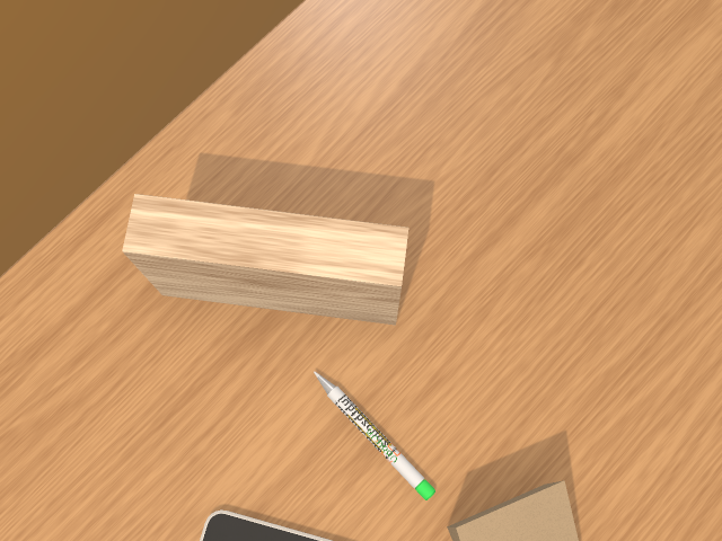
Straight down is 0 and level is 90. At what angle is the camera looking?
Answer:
about 16°
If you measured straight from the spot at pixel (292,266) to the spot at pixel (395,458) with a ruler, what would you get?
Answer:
about 146 millimeters
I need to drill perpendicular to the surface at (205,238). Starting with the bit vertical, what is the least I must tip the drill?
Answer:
about 0°
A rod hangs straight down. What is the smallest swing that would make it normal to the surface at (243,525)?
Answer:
about 1°
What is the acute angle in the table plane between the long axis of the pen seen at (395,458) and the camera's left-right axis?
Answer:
about 47°
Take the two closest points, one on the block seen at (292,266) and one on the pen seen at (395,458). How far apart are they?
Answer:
about 38 millimeters
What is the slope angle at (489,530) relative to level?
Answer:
about 44°
